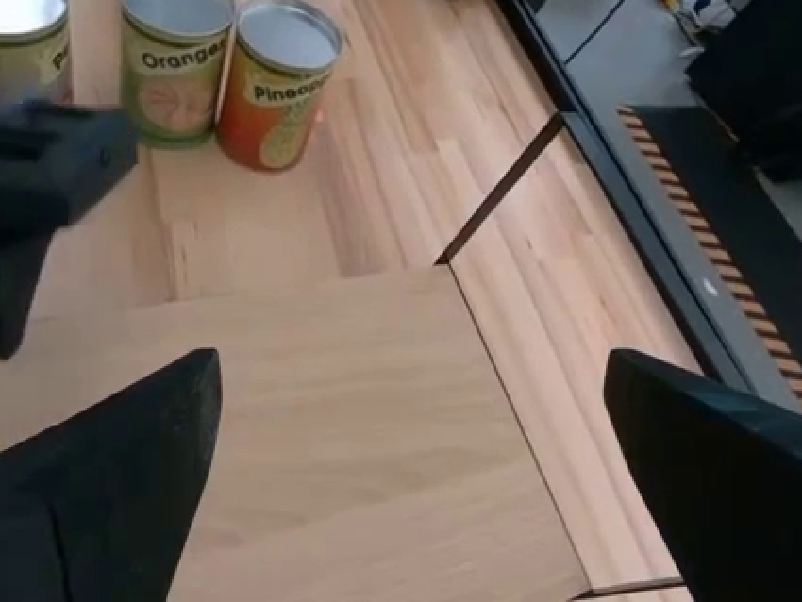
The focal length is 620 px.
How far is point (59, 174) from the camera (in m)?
0.175
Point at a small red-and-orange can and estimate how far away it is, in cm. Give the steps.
Location: (287, 36)
Opposite edges: (240, 163), (301, 3)
Span in the image = sqrt((301 - 240)**2 + (163 - 3)**2) = 171 px
Actual span ~ 11.5 cm
Distance = focal length * actual span / span in the image = 620 * 11.5 / 171 = 41.7 cm
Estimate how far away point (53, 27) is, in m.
0.329
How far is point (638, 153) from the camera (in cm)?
212.8
